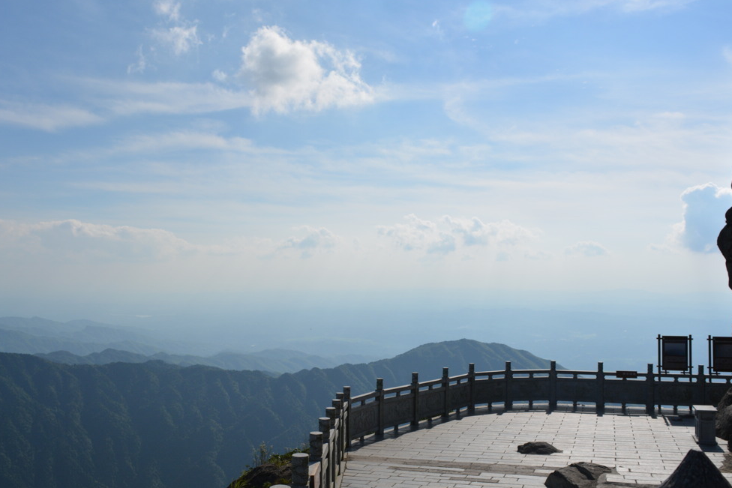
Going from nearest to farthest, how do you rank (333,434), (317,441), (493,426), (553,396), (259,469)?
(317,441) → (333,434) → (259,469) → (493,426) → (553,396)

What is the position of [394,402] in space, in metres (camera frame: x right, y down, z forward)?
(0.78, 4.46, 16.85)

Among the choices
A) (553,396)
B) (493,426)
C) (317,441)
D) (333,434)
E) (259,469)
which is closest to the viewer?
(317,441)

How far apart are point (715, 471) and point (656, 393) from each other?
18.9m

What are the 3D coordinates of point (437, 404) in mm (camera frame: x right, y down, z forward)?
(2233, 5047, 18887)

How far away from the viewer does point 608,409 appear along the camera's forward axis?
67.9 ft

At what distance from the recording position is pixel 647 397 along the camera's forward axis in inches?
803

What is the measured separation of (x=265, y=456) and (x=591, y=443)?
8.52 meters

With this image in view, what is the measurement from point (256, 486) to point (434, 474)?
3.79 metres

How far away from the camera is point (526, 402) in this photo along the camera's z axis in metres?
22.0

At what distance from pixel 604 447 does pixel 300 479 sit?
404 inches

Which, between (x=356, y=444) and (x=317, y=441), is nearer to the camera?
(x=317, y=441)

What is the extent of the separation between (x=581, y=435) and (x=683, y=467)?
45.7 feet

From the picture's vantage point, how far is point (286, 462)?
44.0 ft

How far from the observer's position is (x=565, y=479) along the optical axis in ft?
35.2

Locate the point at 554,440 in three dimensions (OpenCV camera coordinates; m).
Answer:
(4.88, 5.11, 15.77)

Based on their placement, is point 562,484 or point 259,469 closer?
point 562,484

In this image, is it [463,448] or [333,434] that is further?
[463,448]

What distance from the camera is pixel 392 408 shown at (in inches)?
661

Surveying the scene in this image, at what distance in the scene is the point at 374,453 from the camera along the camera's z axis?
1438cm

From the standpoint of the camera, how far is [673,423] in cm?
1813

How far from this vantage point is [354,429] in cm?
1517

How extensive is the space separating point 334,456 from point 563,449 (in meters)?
6.66
